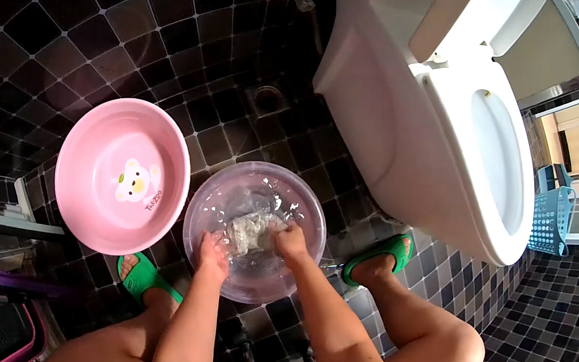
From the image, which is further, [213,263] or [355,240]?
[355,240]

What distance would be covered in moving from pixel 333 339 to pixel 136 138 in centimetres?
63.1

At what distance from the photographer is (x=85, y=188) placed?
0.48 m

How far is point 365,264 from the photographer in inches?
24.99

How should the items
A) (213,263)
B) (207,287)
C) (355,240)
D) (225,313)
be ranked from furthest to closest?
1. (355,240)
2. (225,313)
3. (213,263)
4. (207,287)

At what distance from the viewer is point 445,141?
1.061 ft

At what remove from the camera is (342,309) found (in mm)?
339

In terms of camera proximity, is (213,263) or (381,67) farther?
(213,263)

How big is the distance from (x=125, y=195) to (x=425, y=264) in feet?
3.17

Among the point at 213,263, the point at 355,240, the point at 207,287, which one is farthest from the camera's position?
the point at 355,240

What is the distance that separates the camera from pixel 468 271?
2.672 feet

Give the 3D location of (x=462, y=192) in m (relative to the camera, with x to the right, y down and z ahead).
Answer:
(0.281, 0.015, 0.330)

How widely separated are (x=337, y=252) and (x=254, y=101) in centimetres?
48.9

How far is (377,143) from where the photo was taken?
54.1 centimetres

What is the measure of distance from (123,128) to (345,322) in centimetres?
65.5

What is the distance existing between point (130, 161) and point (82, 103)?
8.11 inches

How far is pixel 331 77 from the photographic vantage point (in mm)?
597

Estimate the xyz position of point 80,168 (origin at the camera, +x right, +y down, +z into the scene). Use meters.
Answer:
(-0.528, -0.039, 0.469)

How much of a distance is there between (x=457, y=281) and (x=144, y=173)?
135.4 centimetres

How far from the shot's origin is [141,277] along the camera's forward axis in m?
0.49

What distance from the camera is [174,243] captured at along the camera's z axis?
1.898ft

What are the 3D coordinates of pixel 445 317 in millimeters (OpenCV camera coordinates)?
(276, 226, 316)
